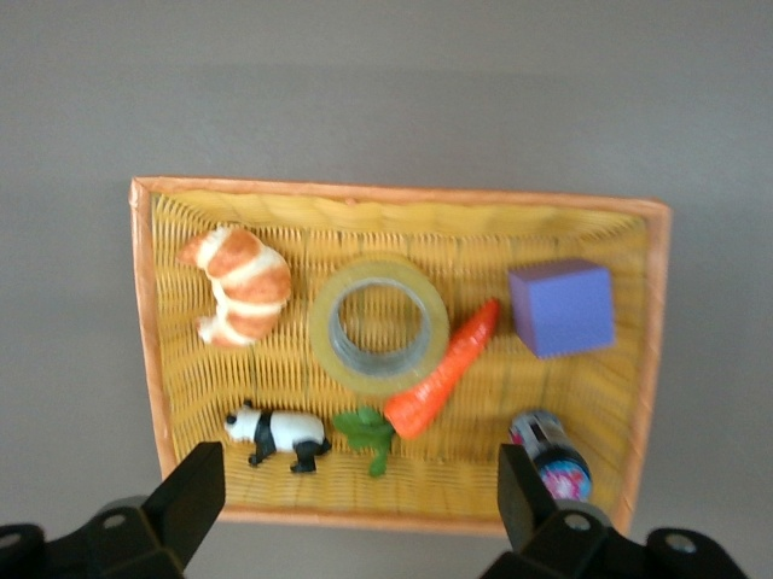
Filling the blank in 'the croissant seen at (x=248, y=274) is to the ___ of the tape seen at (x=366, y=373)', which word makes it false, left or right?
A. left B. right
B
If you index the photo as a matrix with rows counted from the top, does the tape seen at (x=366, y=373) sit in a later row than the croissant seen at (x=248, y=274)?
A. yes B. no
A
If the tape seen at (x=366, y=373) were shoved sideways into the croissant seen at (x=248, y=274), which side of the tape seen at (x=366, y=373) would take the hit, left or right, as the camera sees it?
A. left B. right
A
